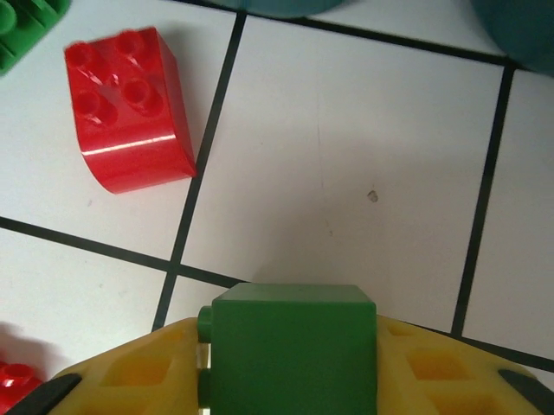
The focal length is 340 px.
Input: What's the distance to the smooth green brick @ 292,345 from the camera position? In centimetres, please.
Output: 8.0 centimetres
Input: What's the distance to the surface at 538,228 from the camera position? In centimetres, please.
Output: 11.6 centimetres
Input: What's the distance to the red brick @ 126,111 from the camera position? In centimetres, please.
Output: 10.8 centimetres
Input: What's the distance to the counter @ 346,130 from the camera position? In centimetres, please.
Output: 12.2 centimetres
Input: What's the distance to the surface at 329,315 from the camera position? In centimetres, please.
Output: 8.1 centimetres
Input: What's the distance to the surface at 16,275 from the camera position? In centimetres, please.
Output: 12.4 centimetres
